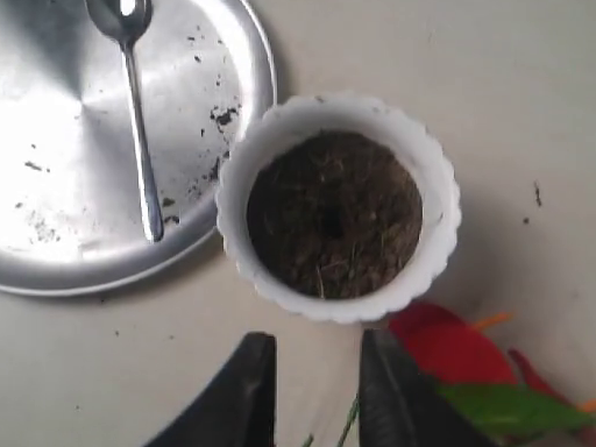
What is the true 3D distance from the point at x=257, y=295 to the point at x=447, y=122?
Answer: About 17.3 cm.
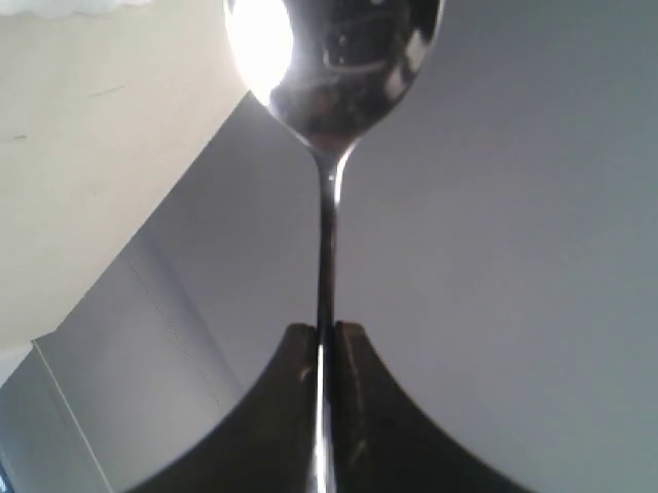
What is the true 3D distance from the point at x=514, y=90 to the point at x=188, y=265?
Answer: About 56.8 cm.
